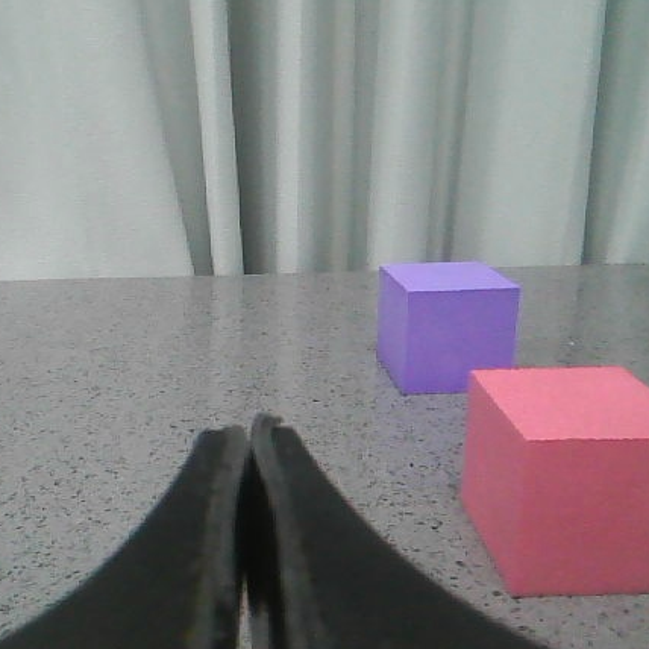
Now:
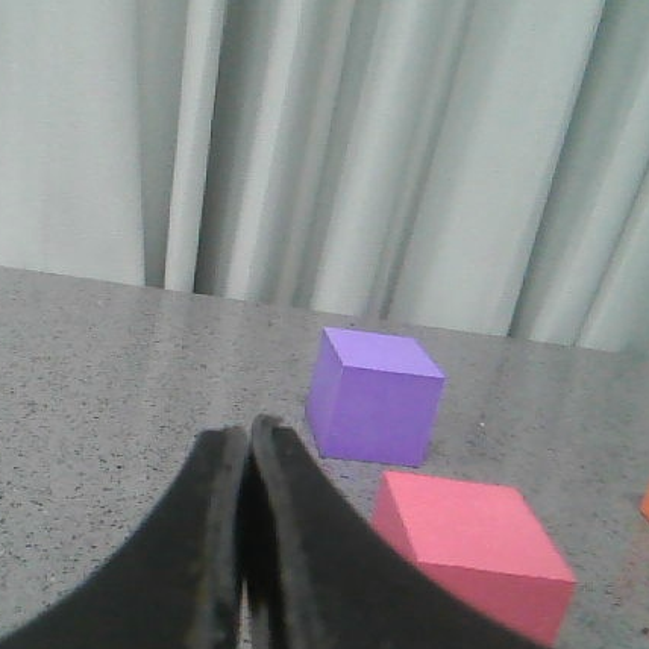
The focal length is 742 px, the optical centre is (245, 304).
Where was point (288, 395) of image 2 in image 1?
[357, 346]
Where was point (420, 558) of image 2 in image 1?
[528, 437]
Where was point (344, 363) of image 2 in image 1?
[409, 289]
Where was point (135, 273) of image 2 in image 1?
[183, 265]
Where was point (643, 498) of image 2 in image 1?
out of view
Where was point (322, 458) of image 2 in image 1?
[402, 397]
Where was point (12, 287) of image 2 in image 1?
[64, 296]
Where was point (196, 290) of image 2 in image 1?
[246, 272]
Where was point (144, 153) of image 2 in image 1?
[171, 142]
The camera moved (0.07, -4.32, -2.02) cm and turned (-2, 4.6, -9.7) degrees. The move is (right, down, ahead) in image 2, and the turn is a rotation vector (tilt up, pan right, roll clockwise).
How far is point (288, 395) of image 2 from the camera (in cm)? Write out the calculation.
Match in image 1: (357, 346)
Lens distortion: small
Corrected for the turn = (357, 346) rotated by (2, -4.6, 9.7) degrees = (290, 333)
Disparity in y = 333 − 395 = -62 px
Pixels from centre = 333 − 304 = 29 px
Depth = (focal length × move down − pixels from centre × move ahead) ÷ disparity = (742 × (-4.32) − 29 × (-2.02)) ÷ (-62) = (-3205.44 − (-58.58)) ÷ (-62) = -3146.86 ÷ (-62) = 50.8 cm
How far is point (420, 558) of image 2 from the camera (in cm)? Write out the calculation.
Match in image 1: (528, 437)
Lens distortion: small
Corrected for the turn = (528, 437) rotated by (2, -4.6, 9.7) degrees = (437, 447)
Disparity in y = 447 − 558 = -111 px
Pixels from centre = 447 − 304 = 143 px
Depth = (focal length × move down − pixels from centre × move ahead) ÷ disparity = (742 × (-4.32) − 143 × (-2.02)) ÷ (-111) = (-3205.44 − (-288.86)) ÷ (-111) = -2916.58 ÷ (-111) = 26.3 cm
